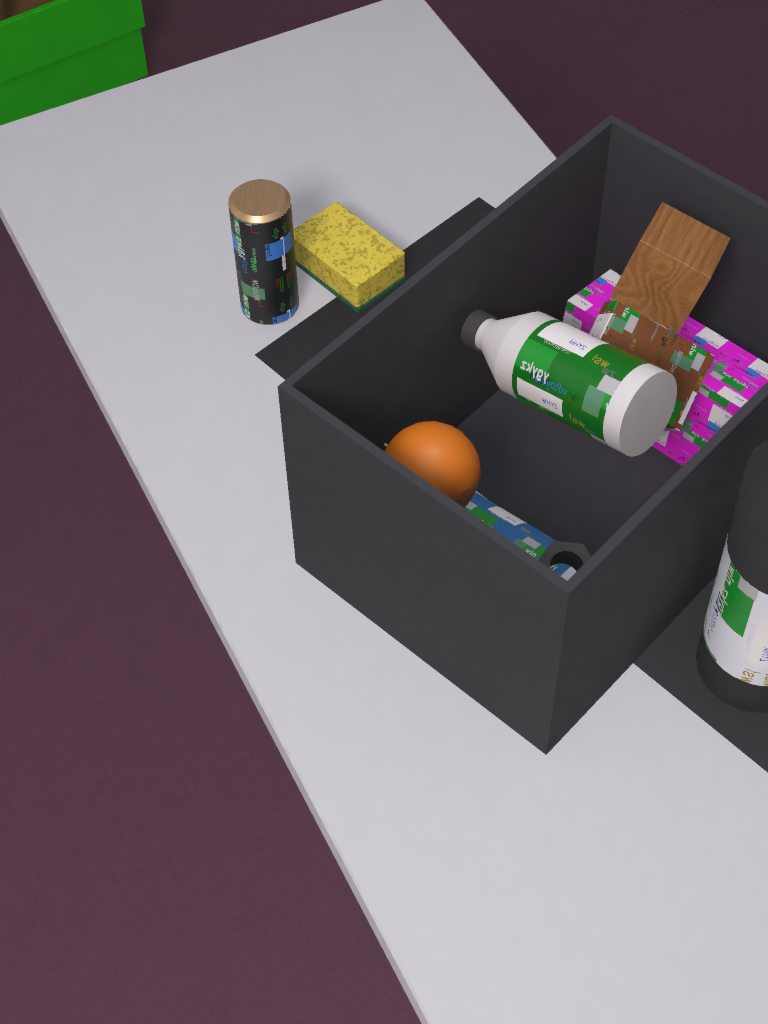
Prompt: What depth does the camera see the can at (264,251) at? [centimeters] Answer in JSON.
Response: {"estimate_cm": 140}

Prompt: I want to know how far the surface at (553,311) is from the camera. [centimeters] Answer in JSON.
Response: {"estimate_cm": 142}

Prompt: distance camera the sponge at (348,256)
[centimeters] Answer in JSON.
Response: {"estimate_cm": 148}

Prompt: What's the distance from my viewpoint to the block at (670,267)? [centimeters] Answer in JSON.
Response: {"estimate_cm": 123}

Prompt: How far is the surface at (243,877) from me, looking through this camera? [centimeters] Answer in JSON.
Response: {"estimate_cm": 215}

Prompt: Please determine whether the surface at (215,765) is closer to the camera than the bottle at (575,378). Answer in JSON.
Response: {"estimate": false}

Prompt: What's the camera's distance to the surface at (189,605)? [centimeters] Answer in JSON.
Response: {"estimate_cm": 240}

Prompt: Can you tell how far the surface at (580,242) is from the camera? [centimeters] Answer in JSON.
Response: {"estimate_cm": 139}

